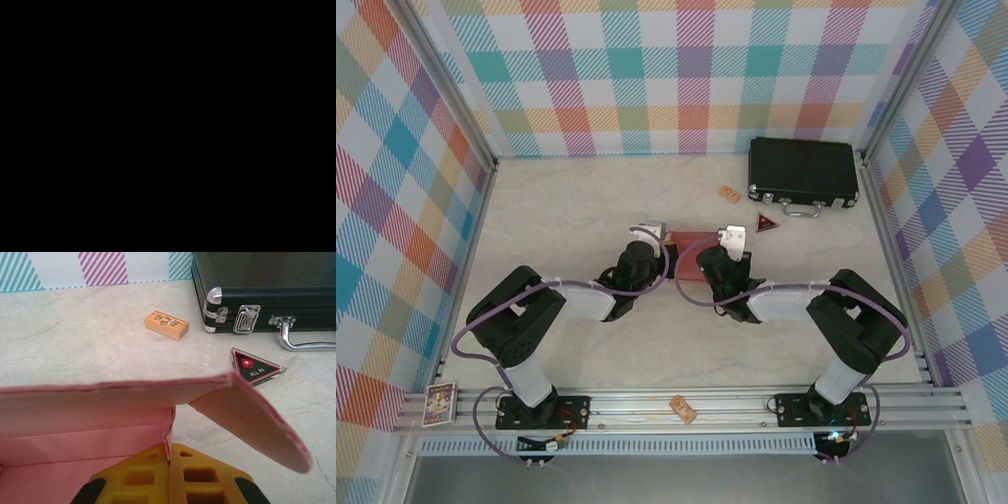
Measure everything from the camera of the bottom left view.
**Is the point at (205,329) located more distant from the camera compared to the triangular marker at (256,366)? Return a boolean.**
true

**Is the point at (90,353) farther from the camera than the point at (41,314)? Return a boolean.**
false

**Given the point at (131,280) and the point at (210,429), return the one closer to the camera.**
When the point at (131,280) and the point at (210,429) are compared by distance to the camera, the closer is the point at (210,429).

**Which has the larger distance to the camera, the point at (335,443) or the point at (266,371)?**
In terms of distance to the camera, between the point at (335,443) and the point at (266,371) the larger belongs to the point at (266,371).

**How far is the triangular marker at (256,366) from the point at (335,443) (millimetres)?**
The distance of the triangular marker at (256,366) from the point at (335,443) is about 106 millimeters.

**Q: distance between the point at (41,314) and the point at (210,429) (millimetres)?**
The vector from the point at (41,314) to the point at (210,429) has a length of 330 millimeters.

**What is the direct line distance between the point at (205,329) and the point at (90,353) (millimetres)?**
In the real scene, the point at (205,329) and the point at (90,353) are separated by 165 millimeters, point to point.

